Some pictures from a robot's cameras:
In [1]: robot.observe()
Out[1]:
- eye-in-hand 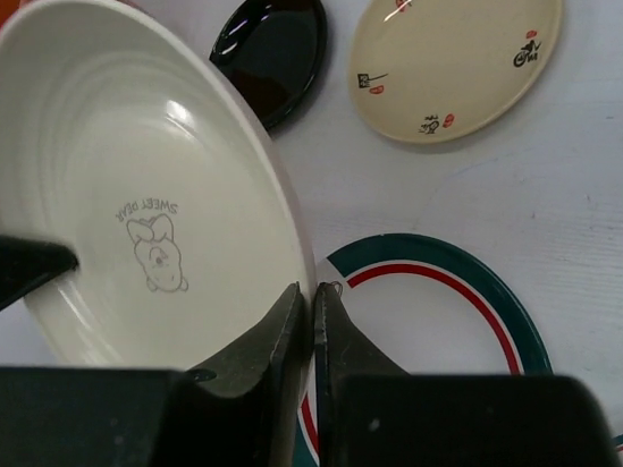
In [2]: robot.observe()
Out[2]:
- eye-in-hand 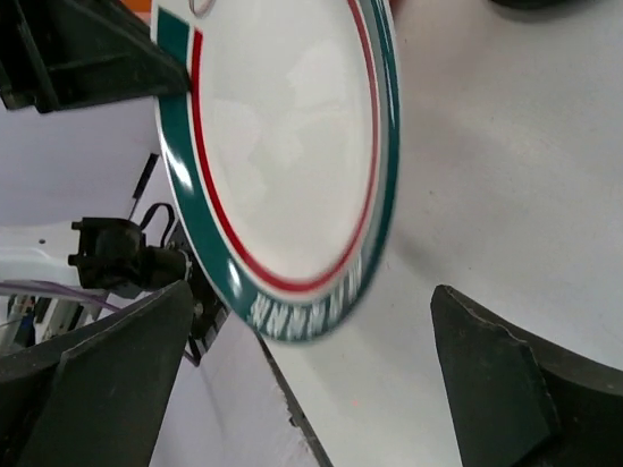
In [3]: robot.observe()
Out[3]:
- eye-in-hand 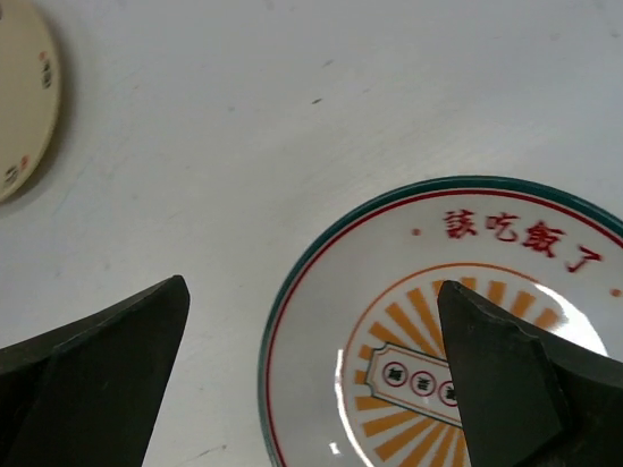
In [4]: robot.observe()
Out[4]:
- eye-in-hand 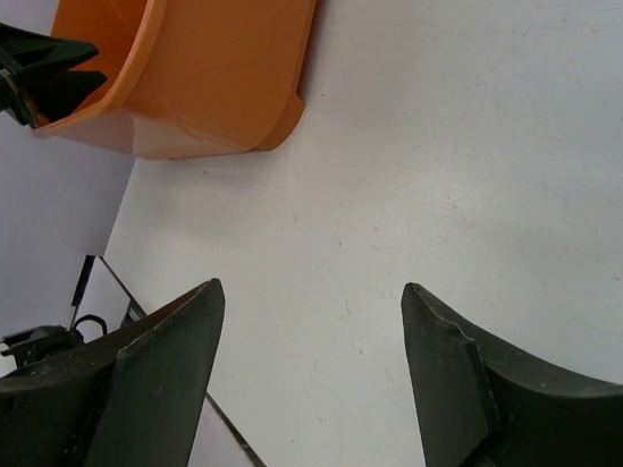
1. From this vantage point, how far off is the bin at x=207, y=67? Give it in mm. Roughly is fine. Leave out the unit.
364
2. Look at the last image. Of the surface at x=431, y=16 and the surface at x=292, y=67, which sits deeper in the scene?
surface at x=292, y=67
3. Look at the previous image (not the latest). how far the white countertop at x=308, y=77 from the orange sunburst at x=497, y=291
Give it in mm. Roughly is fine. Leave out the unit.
149
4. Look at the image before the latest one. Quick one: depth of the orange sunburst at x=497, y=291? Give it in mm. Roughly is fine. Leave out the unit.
202
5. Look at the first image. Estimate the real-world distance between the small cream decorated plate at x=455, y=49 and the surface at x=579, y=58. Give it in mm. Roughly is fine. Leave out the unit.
81
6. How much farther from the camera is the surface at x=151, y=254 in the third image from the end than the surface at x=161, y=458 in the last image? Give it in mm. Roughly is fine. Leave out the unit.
483
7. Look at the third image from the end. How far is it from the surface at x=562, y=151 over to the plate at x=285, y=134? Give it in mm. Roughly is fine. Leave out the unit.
184
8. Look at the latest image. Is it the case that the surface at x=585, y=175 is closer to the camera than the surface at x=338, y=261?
yep
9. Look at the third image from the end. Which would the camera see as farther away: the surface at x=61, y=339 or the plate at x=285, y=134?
plate at x=285, y=134
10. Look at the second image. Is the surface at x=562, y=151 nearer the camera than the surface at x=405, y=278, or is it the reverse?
surface at x=562, y=151
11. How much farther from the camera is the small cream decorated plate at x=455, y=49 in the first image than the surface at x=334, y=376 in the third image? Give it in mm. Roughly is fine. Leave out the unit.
83
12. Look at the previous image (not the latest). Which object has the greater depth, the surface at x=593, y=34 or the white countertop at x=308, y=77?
white countertop at x=308, y=77
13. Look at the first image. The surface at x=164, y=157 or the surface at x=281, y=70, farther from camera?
surface at x=281, y=70
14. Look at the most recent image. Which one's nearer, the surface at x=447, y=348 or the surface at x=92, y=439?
surface at x=92, y=439
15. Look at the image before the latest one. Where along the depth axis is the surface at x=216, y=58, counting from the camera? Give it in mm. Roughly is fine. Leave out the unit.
263
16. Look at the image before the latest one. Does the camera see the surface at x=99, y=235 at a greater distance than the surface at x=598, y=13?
yep
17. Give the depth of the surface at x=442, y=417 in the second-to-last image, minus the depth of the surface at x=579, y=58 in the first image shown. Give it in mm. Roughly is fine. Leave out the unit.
-51
